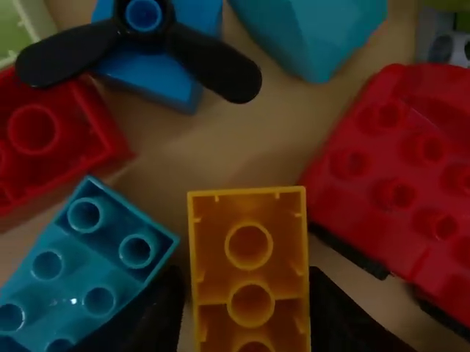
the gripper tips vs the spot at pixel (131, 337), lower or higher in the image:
higher
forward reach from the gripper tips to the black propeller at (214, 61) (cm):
1
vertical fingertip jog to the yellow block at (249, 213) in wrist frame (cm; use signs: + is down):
-3
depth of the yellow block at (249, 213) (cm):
8
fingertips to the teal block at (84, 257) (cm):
5
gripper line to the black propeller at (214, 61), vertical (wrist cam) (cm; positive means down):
-7
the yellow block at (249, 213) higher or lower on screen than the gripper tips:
higher
